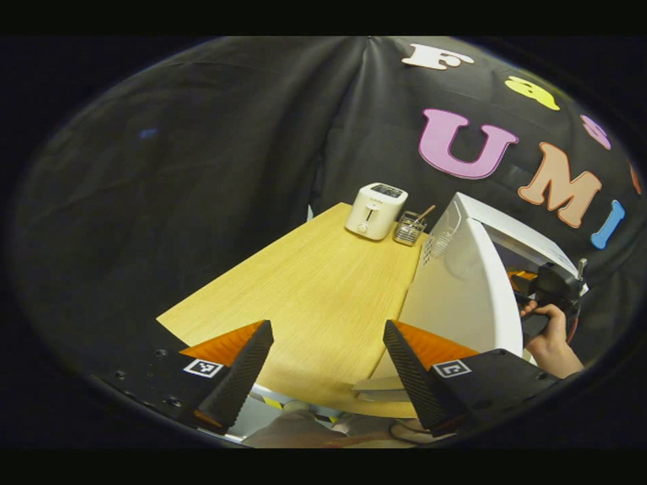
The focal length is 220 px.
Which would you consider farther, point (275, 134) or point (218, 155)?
point (275, 134)

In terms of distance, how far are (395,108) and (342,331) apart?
28.62 inches

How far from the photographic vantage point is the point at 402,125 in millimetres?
568

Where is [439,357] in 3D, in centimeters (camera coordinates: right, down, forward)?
(5.9, 6.7, 8.4)

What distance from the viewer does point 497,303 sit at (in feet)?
0.422

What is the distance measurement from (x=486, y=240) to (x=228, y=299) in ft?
1.404

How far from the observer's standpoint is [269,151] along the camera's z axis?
1.804 feet

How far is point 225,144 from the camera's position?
1.431 ft

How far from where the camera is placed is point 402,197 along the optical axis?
0.597m

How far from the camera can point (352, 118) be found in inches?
23.63

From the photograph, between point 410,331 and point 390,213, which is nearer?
point 410,331

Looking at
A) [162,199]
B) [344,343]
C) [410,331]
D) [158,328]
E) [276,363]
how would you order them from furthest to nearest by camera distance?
[158,328] > [162,199] > [344,343] > [276,363] > [410,331]

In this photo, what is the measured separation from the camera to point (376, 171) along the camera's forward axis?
2.297ft

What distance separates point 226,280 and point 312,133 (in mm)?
553

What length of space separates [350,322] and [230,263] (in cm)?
49.9

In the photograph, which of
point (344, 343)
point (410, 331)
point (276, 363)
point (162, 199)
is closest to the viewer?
point (410, 331)

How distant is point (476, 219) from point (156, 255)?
70.4 centimetres

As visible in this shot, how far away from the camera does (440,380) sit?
60 millimetres

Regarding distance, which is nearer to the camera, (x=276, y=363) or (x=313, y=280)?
(x=276, y=363)

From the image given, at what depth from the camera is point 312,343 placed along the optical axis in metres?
0.308

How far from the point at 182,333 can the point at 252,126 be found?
0.541m

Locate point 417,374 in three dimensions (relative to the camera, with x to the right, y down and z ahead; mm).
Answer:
(44, 70, 76)

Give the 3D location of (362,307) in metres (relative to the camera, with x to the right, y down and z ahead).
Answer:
(0.074, 0.143, 0.393)
